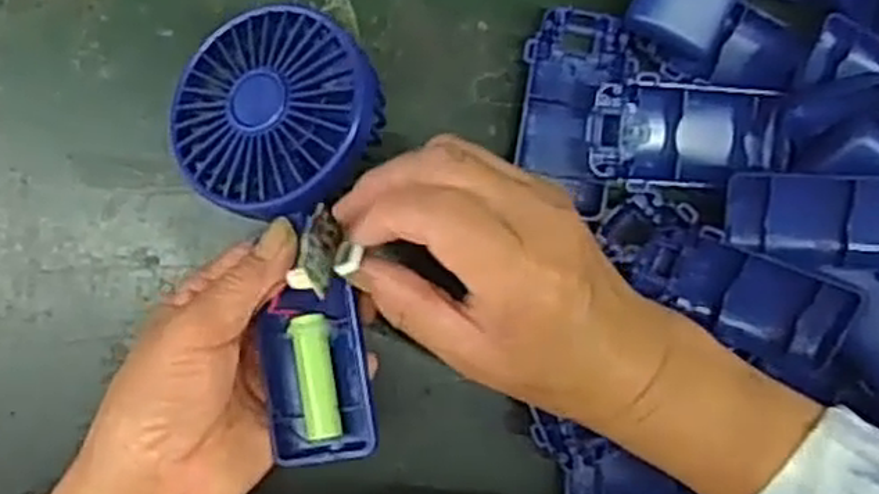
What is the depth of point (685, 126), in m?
0.434
